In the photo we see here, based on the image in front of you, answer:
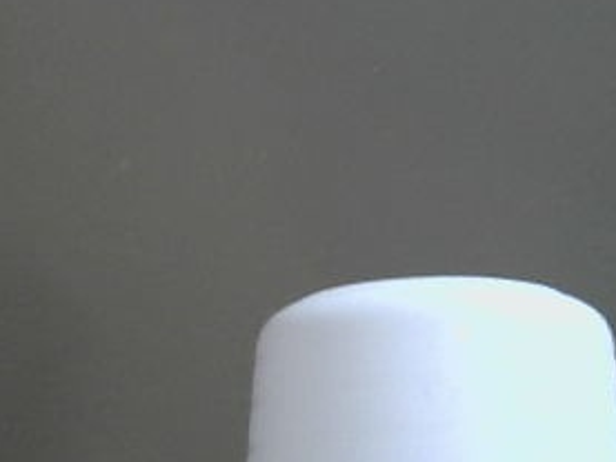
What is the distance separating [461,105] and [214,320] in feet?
0.29

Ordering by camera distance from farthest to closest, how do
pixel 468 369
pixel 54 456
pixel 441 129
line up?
pixel 441 129 → pixel 54 456 → pixel 468 369

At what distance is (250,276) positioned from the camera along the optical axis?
0.27 m

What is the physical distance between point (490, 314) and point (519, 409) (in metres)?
0.01

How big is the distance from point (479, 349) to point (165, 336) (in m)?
0.15

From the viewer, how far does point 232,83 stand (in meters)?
0.27

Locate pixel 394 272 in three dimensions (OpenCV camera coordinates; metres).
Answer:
(0.023, 0.011, 0.276)

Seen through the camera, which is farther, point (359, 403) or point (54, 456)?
point (54, 456)

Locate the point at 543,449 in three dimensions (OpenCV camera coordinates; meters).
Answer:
(0.028, 0.026, 0.122)

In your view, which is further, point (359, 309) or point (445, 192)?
point (445, 192)

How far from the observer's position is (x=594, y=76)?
0.29m

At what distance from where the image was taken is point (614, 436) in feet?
0.43

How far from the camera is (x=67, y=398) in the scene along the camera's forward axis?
0.26 meters

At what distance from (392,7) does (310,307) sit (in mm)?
159

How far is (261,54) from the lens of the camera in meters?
0.27

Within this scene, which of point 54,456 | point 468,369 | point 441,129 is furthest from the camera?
point 441,129

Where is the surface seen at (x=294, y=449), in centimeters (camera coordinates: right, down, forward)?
(-0.2, 2.6, 12.8)

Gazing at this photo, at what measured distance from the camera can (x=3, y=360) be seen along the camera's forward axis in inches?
9.92

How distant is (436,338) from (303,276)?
0.482ft

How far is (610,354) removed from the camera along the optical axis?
14.2 cm

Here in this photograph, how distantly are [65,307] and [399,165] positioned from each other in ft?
0.30

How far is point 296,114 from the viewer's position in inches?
10.60
